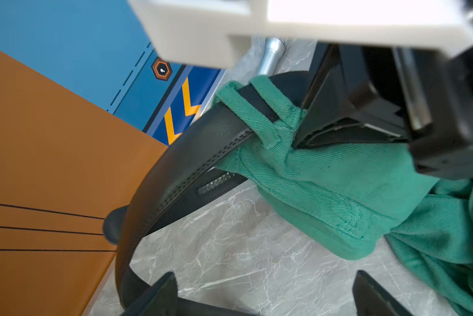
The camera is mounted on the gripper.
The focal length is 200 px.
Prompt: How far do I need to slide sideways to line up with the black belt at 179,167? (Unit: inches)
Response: Measured sideways from the fingers, the position of the black belt at 179,167 is 2.3 inches left.

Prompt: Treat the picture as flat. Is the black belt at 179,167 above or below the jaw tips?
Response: The black belt at 179,167 appears above the jaw tips in the picture.

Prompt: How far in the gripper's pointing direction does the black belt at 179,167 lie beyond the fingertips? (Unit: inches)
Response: Counting only the direction the gripper points, the black belt at 179,167 is ahead of the jaw tips by 2.2 inches.

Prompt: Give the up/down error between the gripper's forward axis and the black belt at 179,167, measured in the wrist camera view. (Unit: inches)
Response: Seen from the wrist camera, the black belt at 179,167 sits off the gripper axis vertically, at 1.2 inches up.

